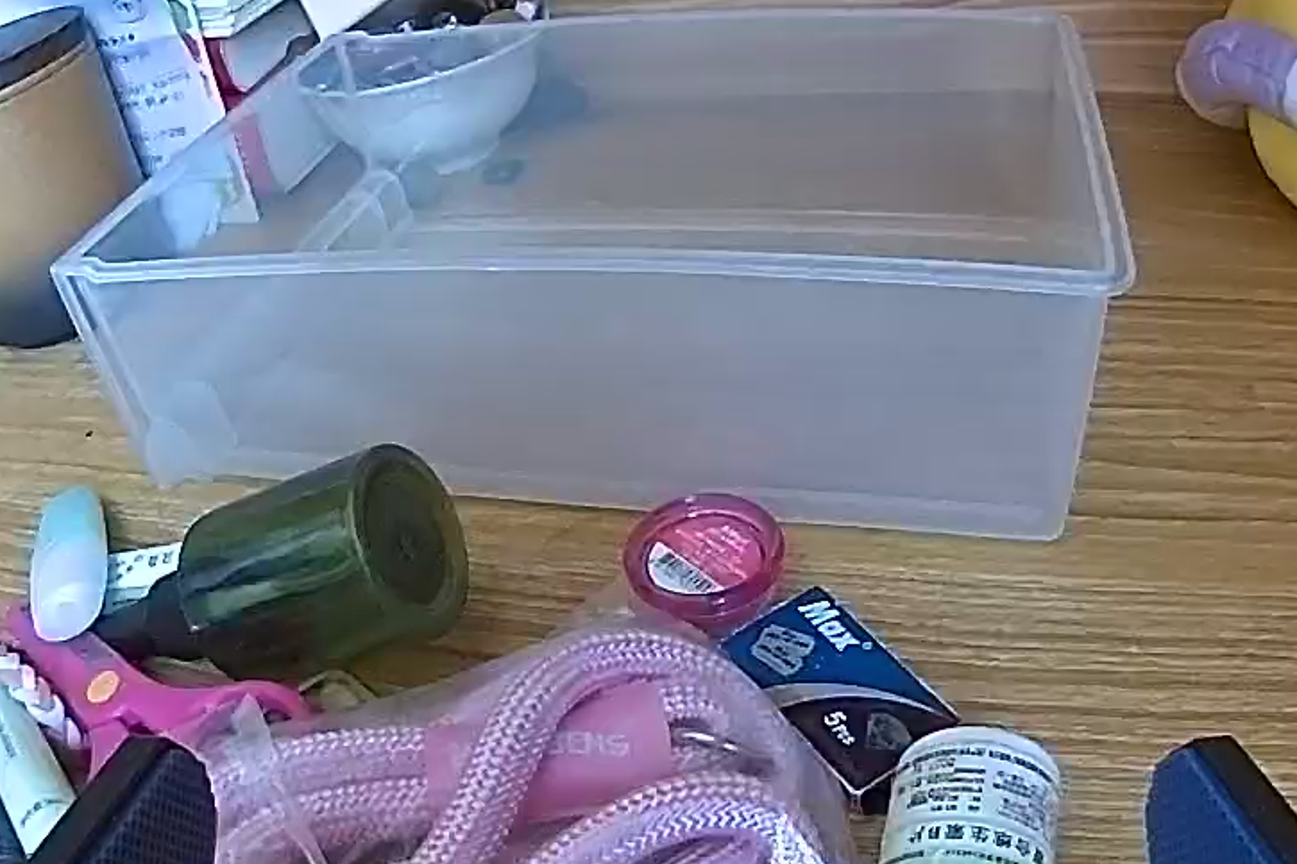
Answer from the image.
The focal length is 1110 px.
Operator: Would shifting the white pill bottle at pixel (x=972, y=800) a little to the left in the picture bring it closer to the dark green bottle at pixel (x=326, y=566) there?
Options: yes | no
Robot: yes
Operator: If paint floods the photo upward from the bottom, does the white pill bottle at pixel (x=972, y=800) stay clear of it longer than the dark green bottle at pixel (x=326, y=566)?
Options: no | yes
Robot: no
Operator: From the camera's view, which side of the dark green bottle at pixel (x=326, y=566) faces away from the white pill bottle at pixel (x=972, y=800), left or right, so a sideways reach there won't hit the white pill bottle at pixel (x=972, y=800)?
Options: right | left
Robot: left
